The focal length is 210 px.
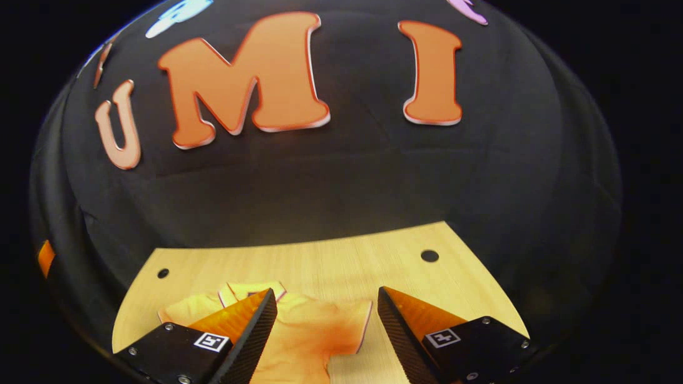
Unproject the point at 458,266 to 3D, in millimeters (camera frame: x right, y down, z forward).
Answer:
(329, 223, 448)

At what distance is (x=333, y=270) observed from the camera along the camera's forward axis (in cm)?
49.1

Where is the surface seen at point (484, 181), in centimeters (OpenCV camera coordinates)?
(47.8, -4.8, 54.4)

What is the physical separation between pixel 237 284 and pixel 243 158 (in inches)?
14.58

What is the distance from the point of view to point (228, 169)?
0.42 meters

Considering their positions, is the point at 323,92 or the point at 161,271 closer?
the point at 323,92

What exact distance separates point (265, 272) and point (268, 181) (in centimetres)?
28.6

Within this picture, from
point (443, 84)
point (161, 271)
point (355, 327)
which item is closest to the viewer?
point (355, 327)

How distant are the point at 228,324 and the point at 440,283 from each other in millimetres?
491

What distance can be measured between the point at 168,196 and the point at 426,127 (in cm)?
73.4

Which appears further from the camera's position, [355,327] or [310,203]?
[310,203]

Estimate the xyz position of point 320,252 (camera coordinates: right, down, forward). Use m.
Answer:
(-0.058, 0.201, 0.557)

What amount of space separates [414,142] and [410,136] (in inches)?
0.83

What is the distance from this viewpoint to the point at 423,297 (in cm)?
38.0

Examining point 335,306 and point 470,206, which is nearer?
point 335,306

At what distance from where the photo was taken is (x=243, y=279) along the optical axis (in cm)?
45.3

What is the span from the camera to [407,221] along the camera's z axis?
59.8 cm

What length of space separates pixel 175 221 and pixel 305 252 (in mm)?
457

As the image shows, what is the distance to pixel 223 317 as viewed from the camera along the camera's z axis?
0.262 feet

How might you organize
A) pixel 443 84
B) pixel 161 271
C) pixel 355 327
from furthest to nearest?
pixel 161 271 > pixel 443 84 > pixel 355 327

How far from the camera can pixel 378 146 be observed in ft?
1.43

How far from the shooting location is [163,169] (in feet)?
1.23

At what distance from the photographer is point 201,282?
16.51 inches
